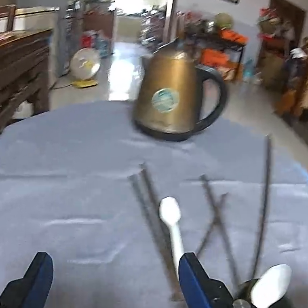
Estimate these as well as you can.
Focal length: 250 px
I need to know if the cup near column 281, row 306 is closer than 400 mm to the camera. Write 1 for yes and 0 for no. 1
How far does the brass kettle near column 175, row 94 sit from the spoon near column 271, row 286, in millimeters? 431 mm.
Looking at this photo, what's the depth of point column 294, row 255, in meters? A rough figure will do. 0.36 m.
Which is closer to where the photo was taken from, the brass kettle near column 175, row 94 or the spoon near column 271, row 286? The spoon.
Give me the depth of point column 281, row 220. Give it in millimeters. 430 mm.
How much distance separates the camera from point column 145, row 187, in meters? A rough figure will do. 0.43 m.
